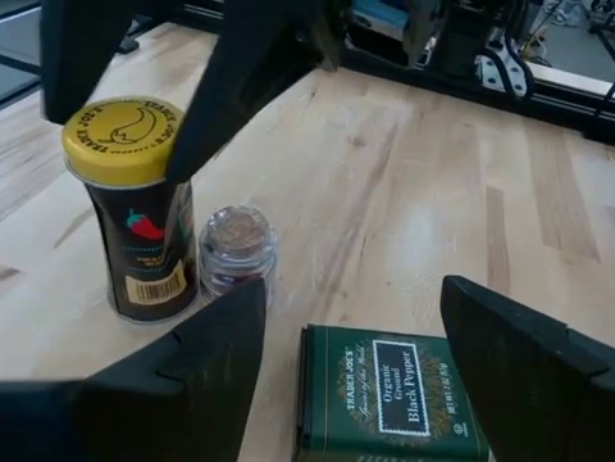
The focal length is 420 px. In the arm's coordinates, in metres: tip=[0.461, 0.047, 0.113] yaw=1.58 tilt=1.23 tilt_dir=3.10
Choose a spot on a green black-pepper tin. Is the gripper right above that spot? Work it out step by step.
Green black-pepper tin: at (387, 393)
Where the gripper would land: (309, 437)
Error right in the picture ≈ 0.034 m
Error up in the picture ≈ 0.020 m
Picture right, in the arm's axes = (cos(yaw), sin(yaw)) = (cos(1.58), sin(1.58)) = (-0.009, 1.000)
Picture up, in the arm's axes = (-sin(yaw), cos(yaw)) = (-1.000, -0.009)
Move = error right × picture right + error up × picture up = 0.034 × (-0.009, 1.000) + 0.020 × (-1.000, -0.009) = (-0.020, 0.034) m
Target = tip + move = (0.461, 0.047) + (-0.020, 0.034) = (0.441, 0.081) m
Length of the move = √((-0.020)² + 0.034²) = 0.039 m
Lined up (within 0.02 m)? 0.039 ≥ 0.02, so no
